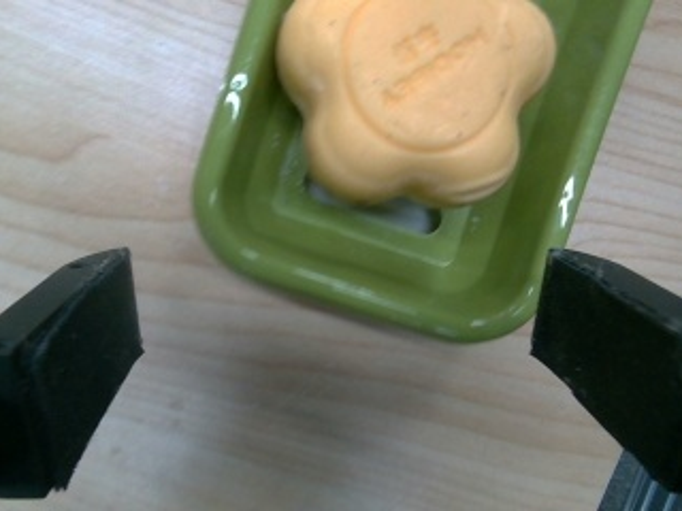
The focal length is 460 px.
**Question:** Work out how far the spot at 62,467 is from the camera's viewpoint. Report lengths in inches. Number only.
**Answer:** 2.5

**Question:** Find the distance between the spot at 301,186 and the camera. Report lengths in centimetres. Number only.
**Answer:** 14.1

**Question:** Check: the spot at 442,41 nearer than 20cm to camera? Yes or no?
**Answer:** Yes

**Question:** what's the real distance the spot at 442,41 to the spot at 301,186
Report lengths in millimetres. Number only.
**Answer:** 57

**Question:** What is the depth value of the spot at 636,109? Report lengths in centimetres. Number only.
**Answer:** 15.6

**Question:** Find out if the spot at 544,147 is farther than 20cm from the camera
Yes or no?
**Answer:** No

